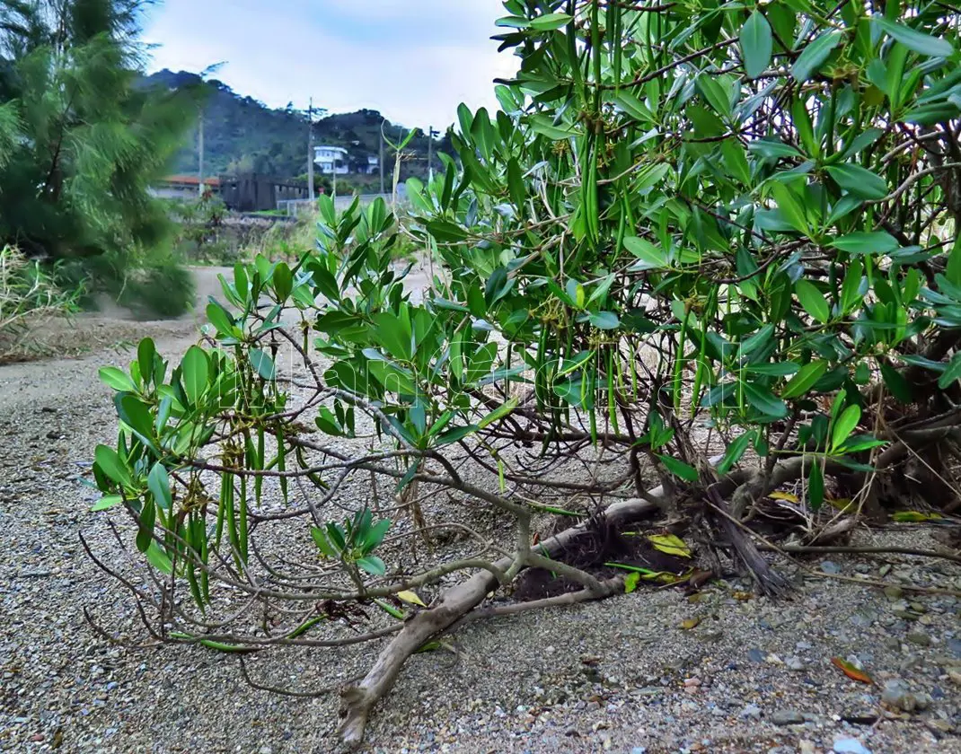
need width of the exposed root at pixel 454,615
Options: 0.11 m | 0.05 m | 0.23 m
0.05 m
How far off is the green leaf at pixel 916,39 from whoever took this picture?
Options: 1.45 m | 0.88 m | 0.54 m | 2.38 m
1.45 m
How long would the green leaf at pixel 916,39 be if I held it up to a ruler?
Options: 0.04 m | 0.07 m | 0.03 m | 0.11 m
0.11 m
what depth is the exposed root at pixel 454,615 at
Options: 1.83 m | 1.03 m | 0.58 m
1.83 m
